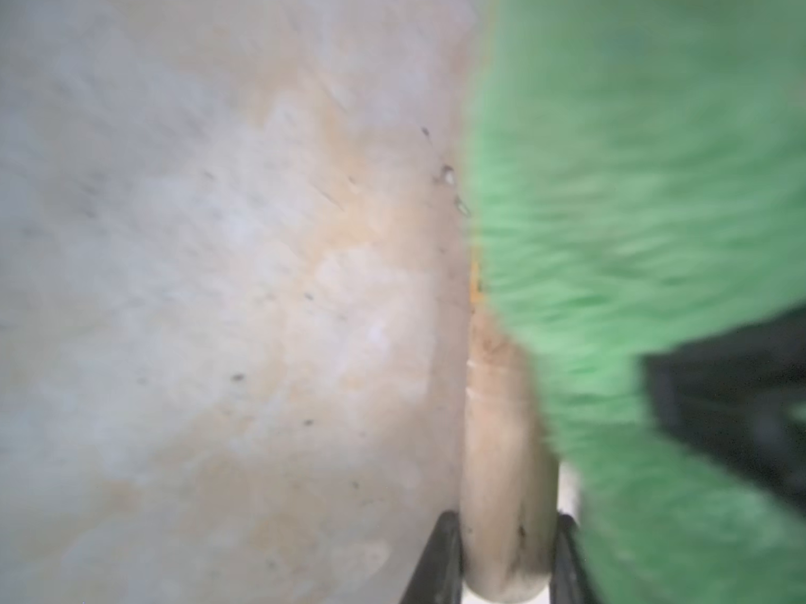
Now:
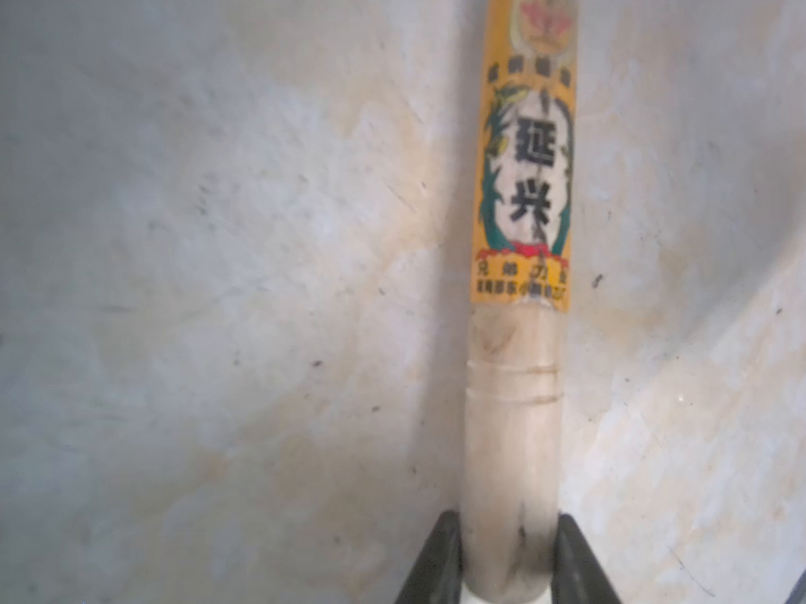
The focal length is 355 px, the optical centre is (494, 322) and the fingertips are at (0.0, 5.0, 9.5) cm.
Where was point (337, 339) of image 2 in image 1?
[260, 349]
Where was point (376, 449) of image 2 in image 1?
[311, 465]
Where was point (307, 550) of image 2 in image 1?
[237, 577]
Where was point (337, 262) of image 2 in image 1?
[256, 266]
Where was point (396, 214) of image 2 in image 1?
[322, 212]
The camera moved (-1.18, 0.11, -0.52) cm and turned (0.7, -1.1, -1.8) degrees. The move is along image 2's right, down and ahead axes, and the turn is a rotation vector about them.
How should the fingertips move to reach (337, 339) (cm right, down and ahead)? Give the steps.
Same point in image 1: (260, 349)
Lens distortion: small
Without the rotation = (260, 349) rotated by (-0.7, 1.1, 1.8) degrees = (269, 346)
Disparity in x = 269 - 337 = -68 px
Pixels from centre = 269 - 494 = -225 px
Depth = (focal length * move right - pixels from centre * move ahead) / disparity = (355 * (-1.18) - (-225) * (-0.52)) / (-68) = (-418.9 - 117) / (-68) = -535.9 / (-68) = 7.9 cm
Right of the camera = (x - centre x) * depth / focal length = (337 - 494) * 7.9 / 355 = -3.5 cm
Down from the camera = (y - centre y) * depth / focal length = (339 - 322) * 7.9 / 355 = 0.4 cm
Offset = (right, down, depth) - fingertips = (-3.5, 0.4, 7.9) - (0.0, 5.0, 9.5) = (-3.5, -4.6, -1.6) cm
Is that point where the fingertips would close? no
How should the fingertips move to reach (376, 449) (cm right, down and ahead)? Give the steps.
Same point in image 1: (311, 465)
Lens distortion: small
Without the rotation = (311, 465) rotated by (-0.7, 1.1, 1.8) degrees = (314, 463)
Disparity in x = 314 - 376 = -62 px
Pixels from centre = 314 - 494 = -180 px
Depth = (focal length * move right - pixels from centre * move ahead) / disparity = (355 * (-1.18) - (-180) * (-0.52)) / (-62) = (-418.9 - 93.6) / (-62) = -512.5 / (-62) = 8.3 cm
Right of the camera: about -2.8 cm
Down from the camera: about 2.8 cm
Offset = (right, down, depth) - fingertips = (-2.8, 2.8, 8.3) - (0.0, 5.0, 9.5) = (-2.8, -2.2, -1.2) cm
Is that point where the fingertips would close? no
